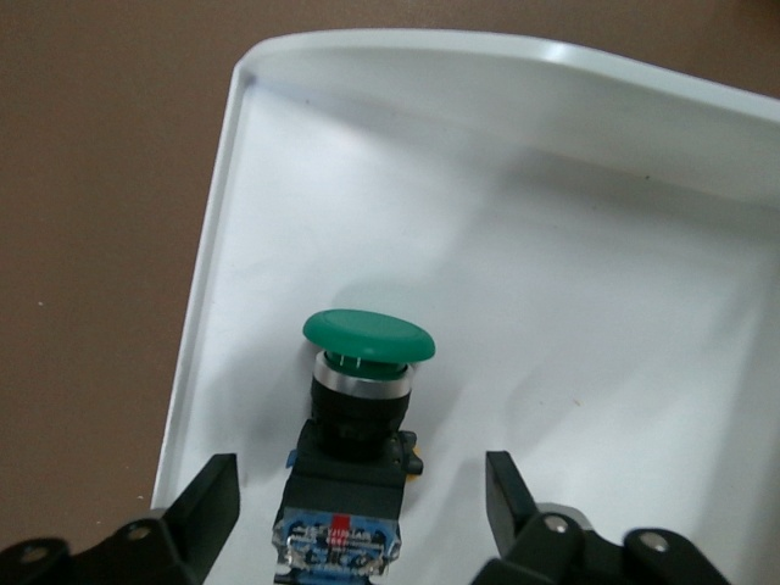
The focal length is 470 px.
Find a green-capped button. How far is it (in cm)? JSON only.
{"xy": [369, 341], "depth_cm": 12.5}
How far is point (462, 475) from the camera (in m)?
0.162
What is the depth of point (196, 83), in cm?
22.3
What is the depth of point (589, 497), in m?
0.167
